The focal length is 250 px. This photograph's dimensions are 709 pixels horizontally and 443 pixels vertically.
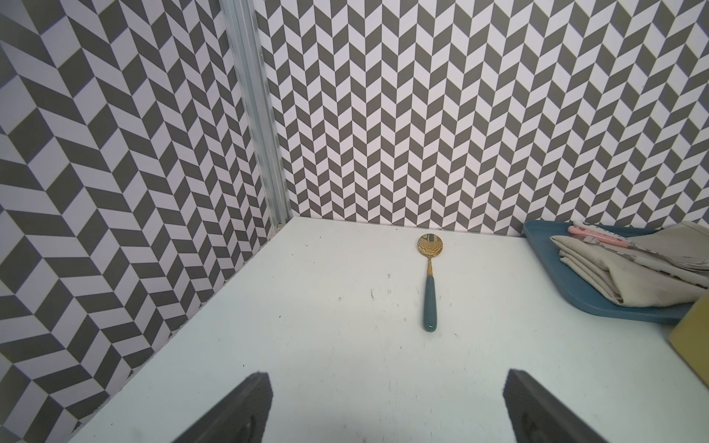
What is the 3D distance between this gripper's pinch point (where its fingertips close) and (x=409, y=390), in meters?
0.157

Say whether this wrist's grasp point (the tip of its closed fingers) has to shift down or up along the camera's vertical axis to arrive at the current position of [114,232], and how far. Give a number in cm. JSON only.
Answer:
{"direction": "up", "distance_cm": 5.3}

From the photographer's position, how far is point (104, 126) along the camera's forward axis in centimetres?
22.7

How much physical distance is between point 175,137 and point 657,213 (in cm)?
73.1

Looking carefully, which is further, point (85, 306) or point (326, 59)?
point (326, 59)

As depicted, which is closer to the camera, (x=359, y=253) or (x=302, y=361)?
(x=302, y=361)

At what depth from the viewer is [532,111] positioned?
14.91 inches

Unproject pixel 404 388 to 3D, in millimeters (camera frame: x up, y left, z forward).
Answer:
(-131, -28, 228)

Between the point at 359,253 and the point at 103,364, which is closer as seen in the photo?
the point at 103,364

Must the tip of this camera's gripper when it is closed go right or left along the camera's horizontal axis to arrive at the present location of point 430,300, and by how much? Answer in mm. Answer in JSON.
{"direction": "right", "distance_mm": 68}

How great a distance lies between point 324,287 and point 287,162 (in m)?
0.263

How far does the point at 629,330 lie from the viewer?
28.0 centimetres

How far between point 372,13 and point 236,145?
0.273 m

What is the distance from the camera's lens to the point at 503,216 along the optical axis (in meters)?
0.459

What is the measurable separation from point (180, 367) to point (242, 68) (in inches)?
15.06

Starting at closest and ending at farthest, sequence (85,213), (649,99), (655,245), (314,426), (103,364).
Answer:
(314,426)
(85,213)
(103,364)
(649,99)
(655,245)

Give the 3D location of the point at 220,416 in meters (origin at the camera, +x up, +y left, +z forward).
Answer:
(-0.046, 0.041, 0.066)

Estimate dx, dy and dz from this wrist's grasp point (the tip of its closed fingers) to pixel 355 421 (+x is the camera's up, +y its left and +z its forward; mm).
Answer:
(-94, 16, 111)

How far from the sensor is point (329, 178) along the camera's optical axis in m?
0.482

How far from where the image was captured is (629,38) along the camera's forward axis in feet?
1.067

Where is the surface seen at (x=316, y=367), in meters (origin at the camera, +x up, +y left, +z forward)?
(-0.122, 0.057, 0.244)

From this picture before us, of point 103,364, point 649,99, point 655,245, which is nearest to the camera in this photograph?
point 103,364

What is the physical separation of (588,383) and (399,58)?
0.434 m

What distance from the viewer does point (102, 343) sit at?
0.249m

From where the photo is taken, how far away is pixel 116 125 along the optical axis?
0.772ft

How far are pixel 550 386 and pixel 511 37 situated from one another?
0.404 m

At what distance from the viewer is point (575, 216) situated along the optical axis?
0.445 m
